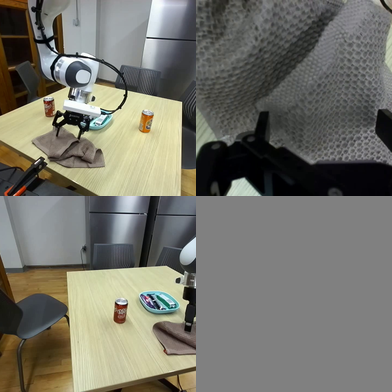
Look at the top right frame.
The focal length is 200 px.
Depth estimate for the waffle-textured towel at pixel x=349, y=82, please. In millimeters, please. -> 152 millimeters.
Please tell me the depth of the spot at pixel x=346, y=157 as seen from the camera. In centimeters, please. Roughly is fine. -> 17 centimeters.
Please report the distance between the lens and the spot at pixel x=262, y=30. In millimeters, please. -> 126 millimeters.
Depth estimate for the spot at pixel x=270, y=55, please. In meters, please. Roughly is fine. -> 0.14 meters.
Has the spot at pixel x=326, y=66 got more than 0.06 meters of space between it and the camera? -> Yes.
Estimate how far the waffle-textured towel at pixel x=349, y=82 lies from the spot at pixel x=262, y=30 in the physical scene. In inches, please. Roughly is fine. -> 3 inches.
